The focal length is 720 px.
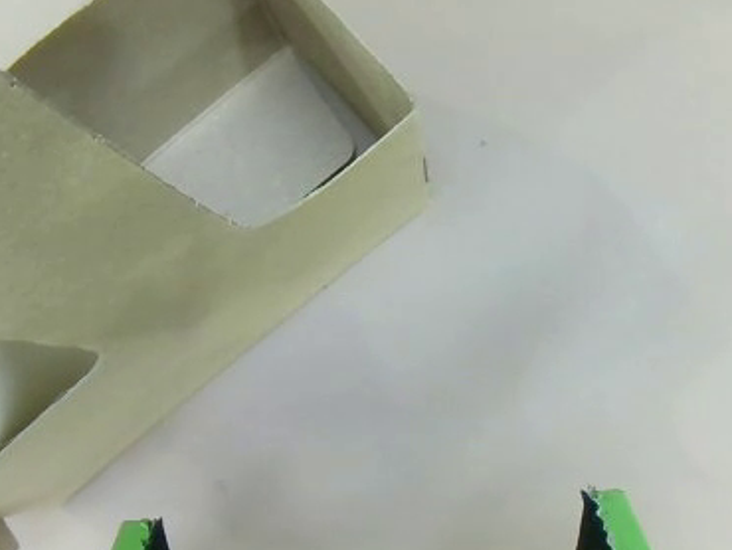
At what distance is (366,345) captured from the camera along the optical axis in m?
0.243

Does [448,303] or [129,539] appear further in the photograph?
[448,303]

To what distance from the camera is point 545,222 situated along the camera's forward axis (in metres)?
0.242

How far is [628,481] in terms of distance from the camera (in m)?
0.224

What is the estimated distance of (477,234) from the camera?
244mm

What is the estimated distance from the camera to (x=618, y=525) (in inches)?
4.50

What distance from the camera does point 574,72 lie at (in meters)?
0.250

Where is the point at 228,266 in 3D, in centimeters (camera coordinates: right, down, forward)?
(-3.5, -0.2, 17.9)

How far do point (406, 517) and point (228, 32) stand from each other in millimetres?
173

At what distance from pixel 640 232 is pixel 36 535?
0.825ft

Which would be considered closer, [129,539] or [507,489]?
[129,539]

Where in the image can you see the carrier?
(281, 283)

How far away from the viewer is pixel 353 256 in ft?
0.789

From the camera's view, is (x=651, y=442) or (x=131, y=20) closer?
(x=131, y=20)

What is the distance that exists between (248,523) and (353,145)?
0.139 metres

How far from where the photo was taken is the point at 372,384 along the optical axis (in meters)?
0.240

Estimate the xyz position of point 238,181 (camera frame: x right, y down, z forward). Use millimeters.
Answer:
(-47, -35, 259)

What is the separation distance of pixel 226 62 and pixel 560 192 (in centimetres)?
12.5
